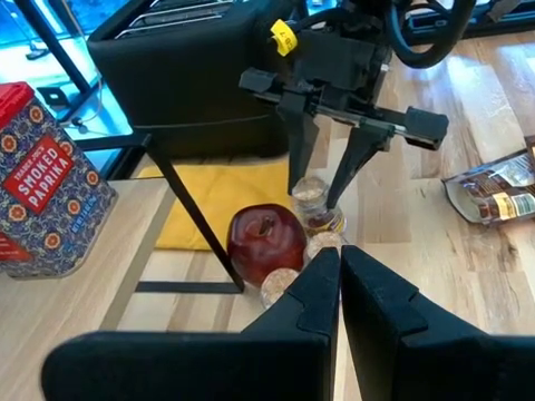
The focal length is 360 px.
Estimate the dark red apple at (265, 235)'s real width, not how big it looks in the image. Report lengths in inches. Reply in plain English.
The dark red apple at (265, 235) measures 2.5 inches across.

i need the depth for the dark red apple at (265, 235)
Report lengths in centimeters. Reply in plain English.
In camera coordinates, the dark red apple at (265, 235) has a depth of 28.3 centimeters.

